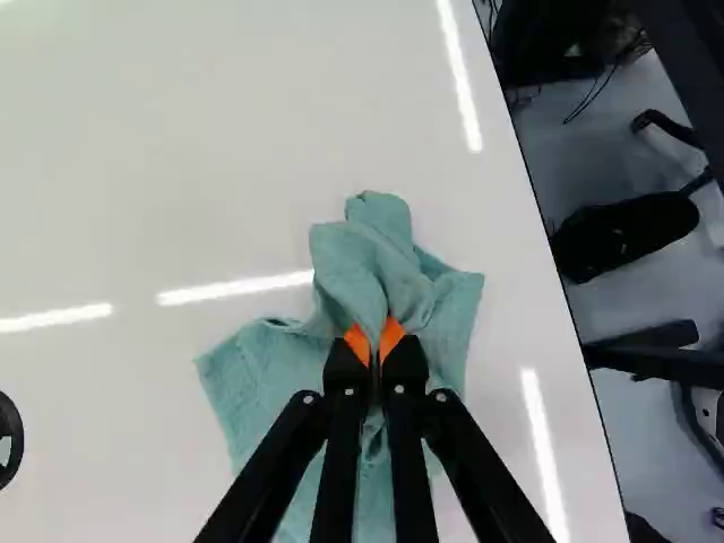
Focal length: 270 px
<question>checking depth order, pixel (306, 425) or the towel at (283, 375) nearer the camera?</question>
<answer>Pixel (306, 425).</answer>
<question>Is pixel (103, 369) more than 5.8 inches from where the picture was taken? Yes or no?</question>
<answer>Yes.</answer>
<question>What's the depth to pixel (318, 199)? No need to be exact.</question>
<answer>23 centimeters.</answer>
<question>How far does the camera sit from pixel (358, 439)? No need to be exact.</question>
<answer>11 centimeters.</answer>
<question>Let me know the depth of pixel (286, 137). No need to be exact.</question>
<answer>24 centimeters.</answer>
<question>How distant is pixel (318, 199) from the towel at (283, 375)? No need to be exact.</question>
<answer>14 centimeters.</answer>
